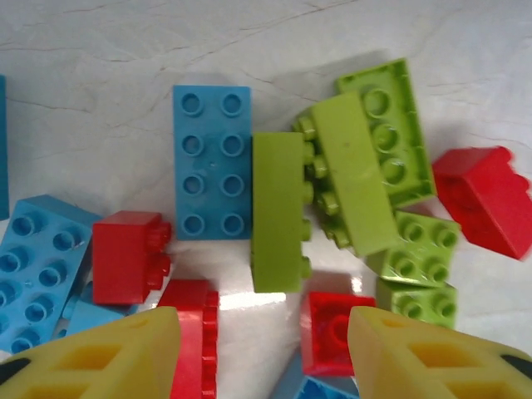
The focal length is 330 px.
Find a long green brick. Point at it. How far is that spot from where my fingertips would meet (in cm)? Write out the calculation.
Where the fingertips would meet: pixel (264, 324), depth: about 9.3 cm
Long green brick: pixel (278, 212), depth: about 12.6 cm
Forward = object depth - fingertip depth = 12.6 - 9.3 = 3.3 cm
Right of the fingertips: about 0.6 cm
Down from the fingertips: about -3.1 cm
Straight-line distance = sqrt(forward^2 + right^2 + down^2) = sqrt(3.3^2 + 0.6^2 + (-3.1)^2) = 4.6 cm
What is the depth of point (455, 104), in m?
0.16
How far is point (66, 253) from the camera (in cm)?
13.2
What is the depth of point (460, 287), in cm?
17.2
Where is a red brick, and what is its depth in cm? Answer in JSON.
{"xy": [332, 332], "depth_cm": 14.2}
